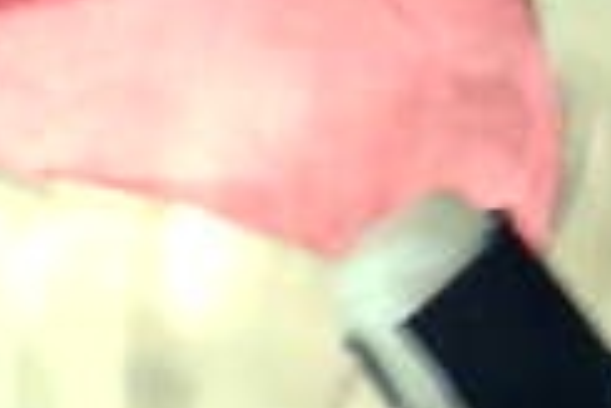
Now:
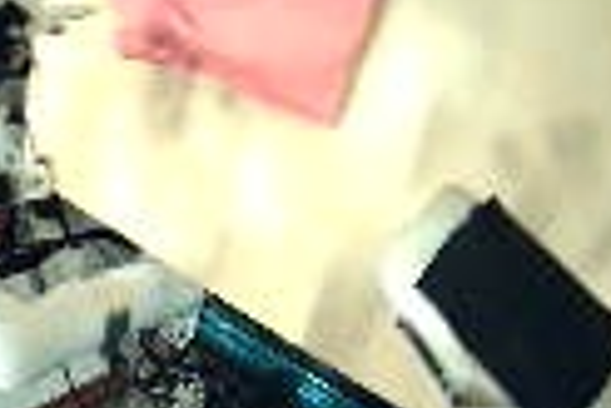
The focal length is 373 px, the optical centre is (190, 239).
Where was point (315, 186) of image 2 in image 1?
[105, 397]
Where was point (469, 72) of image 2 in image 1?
[257, 287]
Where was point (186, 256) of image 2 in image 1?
out of view
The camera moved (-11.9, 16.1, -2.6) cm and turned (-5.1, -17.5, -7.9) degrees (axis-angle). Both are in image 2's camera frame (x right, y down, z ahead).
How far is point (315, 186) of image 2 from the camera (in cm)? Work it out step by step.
In image 1: (105, 397)
Lens distortion: too large to triangulate
Depth ≈ 36.7 cm
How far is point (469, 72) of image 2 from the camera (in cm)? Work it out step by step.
In image 1: (257, 287)
Lens distortion: too large to triangulate
Depth ≈ 25.0 cm
